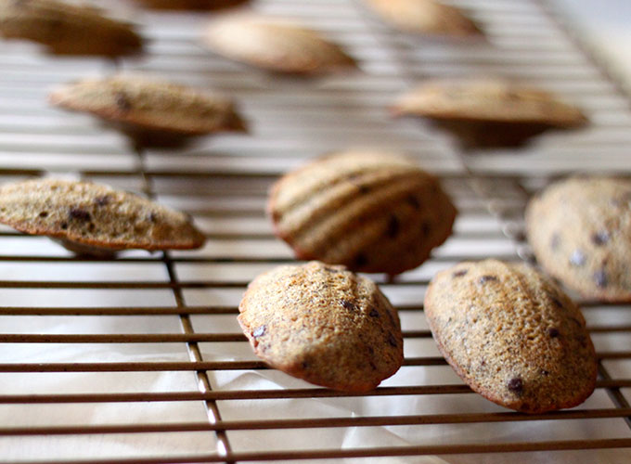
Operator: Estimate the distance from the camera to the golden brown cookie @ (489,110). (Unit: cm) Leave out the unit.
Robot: 37.5
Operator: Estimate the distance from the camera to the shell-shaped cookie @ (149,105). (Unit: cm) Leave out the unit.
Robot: 35.6
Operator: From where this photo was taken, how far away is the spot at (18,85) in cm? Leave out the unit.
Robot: 42.1
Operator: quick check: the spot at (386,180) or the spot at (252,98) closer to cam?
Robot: spot at (386,180)
